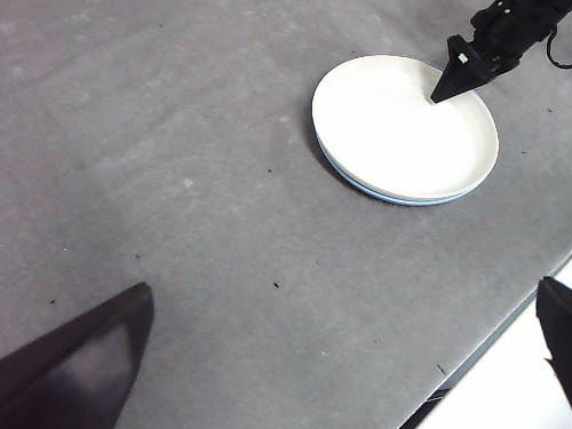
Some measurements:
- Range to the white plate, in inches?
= 21.7
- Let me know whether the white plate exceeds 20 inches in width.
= no
